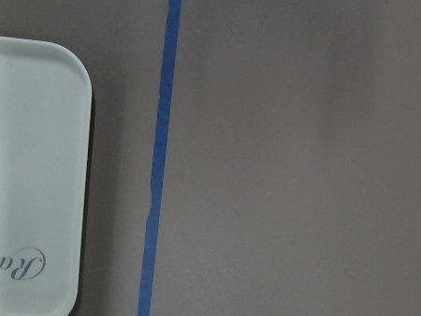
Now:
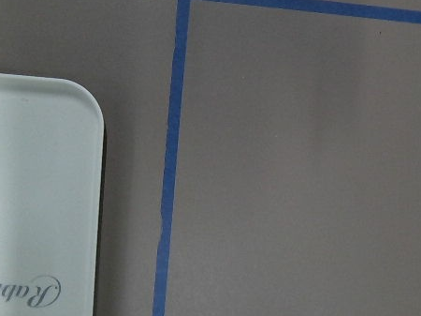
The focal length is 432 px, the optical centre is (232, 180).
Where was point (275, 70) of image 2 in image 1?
[274, 40]
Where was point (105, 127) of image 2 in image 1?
[93, 94]
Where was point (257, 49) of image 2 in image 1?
[256, 16]
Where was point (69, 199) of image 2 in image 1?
[55, 169]
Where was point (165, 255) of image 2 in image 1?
[153, 230]
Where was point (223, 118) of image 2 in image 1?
[217, 89]
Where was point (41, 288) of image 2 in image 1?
[25, 260]
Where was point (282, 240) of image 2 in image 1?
[275, 218]
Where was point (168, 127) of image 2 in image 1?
[160, 96]
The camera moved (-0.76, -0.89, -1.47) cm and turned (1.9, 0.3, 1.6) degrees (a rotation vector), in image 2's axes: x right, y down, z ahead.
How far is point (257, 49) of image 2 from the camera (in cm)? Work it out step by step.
Same point in image 1: (256, 16)
Lens distortion: small
Without the rotation = (256, 16) rotated by (-1.9, -0.3, -1.6) degrees = (249, 32)
Shift in y = 32 - 49 = -17 px
Pixels from centre = 32 - 180 = -148 px
Depth = (focal length · move down - pixels from centre · move ahead) / shift = (432 · (-0.89) - (-148) · (-1.47)) / (-17) = (-384.48 - 217.56) / (-17) = -602.04 / (-17) = 35.4 cm
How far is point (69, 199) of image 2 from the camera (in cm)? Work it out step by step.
Same point in image 1: (55, 169)
Lens distortion: small
Without the rotation = (55, 169) rotated by (-1.9, -0.3, -1.6) degrees = (52, 188)
Shift in x = 52 - 69 = -17 px
Pixels from centre = 52 - 232 = -180 px
Depth = (focal length · move right - pixels from centre · move ahead) / shift = (432 · (-0.76) - (-180) · (-1.47)) / (-17) = (-328.32 - 264.6) / (-17) = -592.92 / (-17) = 34.9 cm
